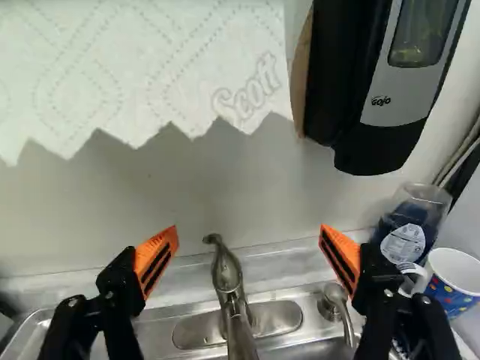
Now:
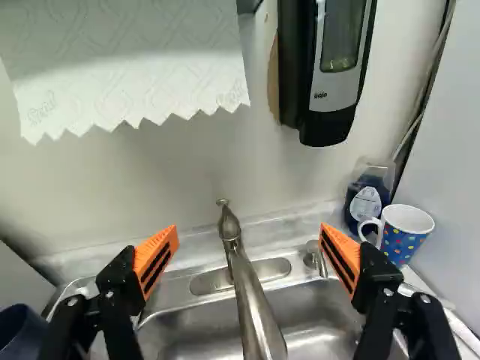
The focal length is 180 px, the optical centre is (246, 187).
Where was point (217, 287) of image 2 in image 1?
[207, 341]
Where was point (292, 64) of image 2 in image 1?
[336, 51]
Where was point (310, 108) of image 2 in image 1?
[362, 119]
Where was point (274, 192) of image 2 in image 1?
[287, 219]
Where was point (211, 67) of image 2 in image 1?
[202, 17]
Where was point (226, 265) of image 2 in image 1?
[220, 306]
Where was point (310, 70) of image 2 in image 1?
[372, 61]
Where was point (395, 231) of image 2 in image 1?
[448, 289]
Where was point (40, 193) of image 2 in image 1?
out of view
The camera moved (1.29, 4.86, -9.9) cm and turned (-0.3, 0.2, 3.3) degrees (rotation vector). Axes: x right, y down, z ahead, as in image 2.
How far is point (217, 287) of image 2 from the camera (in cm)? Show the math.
In image 1: (207, 341)
Lens distortion: small
Without the rotation = (207, 341) rotated by (0.3, -0.2, -3.3) degrees = (215, 341)
Disparity in y = 341 - 287 = 54 px
Pixels from centre = 341 - 187 = 154 px
Depth = (focal length · move down - pixels from centre · move ahead) / disparity = (180 · 4.86 - 154 · (-9.9)) / 54 = (874.8 - (-1524.6)) / 54 = 2399.4 / 54 = 44.4 cm
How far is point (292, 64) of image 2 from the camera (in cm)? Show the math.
In image 1: (336, 51)
Lens distortion: small
Without the rotation = (336, 51) rotated by (0.3, -0.2, -3.3) degrees = (328, 45)
Disparity in x = 328 - 292 = 36 px
Pixels from centre = 328 - 246 = 82 px
Depth = (focal length · move right - pixels from centre · move ahead) / disparity = (180 · 1.29 - 82 · (-9.9)) / 36 = (232.2 - (-811.8)) / 36 = 1044 / 36 = 29.0 cm
